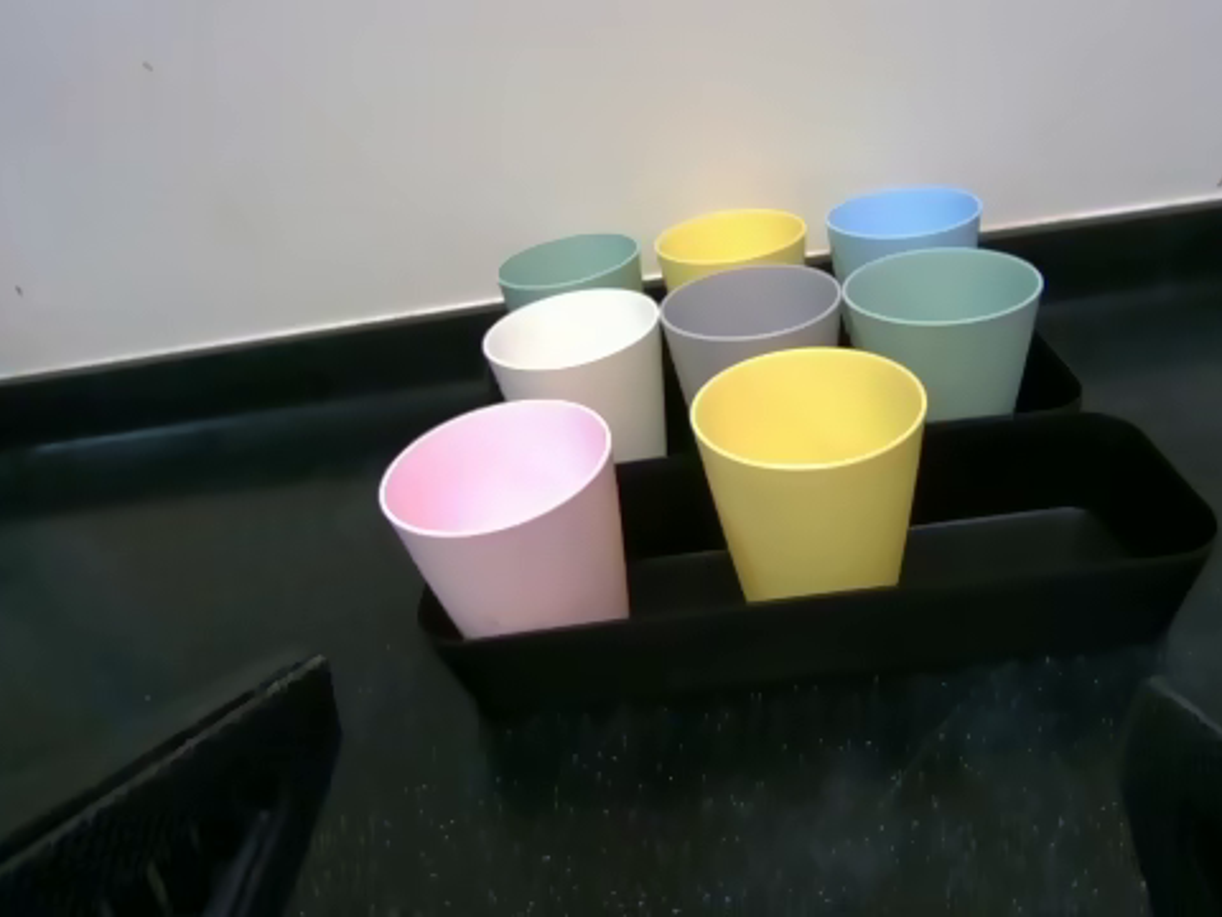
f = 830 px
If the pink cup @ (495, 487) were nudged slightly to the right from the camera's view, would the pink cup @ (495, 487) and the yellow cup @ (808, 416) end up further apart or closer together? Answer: closer together
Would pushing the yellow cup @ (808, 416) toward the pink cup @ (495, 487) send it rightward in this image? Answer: no
